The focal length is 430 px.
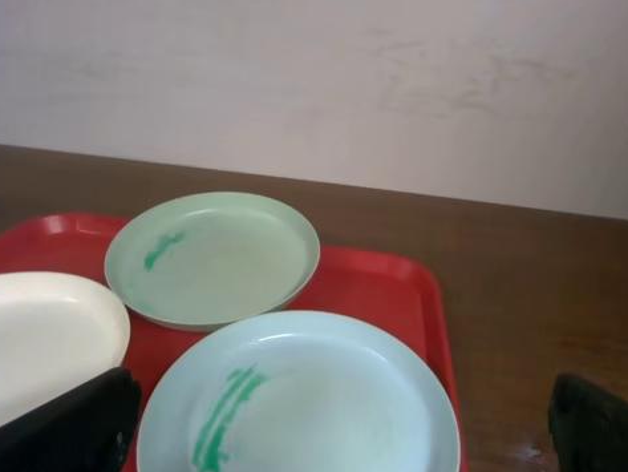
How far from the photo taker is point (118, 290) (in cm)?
35.6

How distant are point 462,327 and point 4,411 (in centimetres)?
33.4

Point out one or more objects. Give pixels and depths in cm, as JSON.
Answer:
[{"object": "mint plate", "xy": [214, 255], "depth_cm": 42.3}]

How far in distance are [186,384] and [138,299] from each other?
11.0 centimetres

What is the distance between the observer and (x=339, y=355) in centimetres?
32.0

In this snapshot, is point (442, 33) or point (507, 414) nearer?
point (507, 414)

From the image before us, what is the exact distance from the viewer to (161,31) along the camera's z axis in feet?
1.813

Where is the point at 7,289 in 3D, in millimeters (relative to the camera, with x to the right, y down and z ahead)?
(-243, 42, 356)

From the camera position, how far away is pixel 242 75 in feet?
1.850

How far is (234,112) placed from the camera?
0.591 metres

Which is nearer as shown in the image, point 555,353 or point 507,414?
point 507,414

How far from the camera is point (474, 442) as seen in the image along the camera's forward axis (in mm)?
274

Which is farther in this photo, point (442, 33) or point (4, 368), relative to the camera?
point (442, 33)

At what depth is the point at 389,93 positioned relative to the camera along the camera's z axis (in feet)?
1.792

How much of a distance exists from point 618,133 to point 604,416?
586mm

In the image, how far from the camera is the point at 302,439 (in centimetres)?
26.7

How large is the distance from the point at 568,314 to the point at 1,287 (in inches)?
19.33

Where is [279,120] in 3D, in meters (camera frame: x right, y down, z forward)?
(-0.046, -0.156, 0.587)
